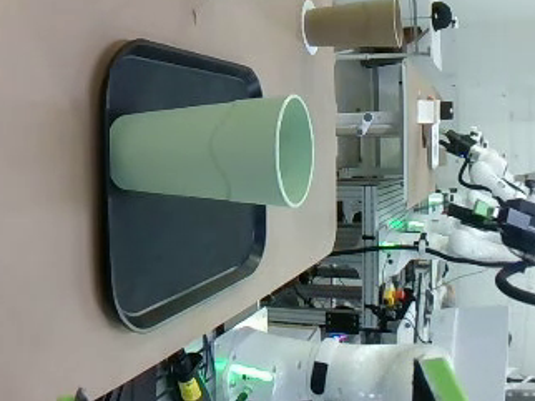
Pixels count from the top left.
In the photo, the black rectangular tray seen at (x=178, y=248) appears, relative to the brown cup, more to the left.
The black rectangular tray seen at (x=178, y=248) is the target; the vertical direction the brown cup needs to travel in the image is down.
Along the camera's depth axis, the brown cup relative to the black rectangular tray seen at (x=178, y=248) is farther.
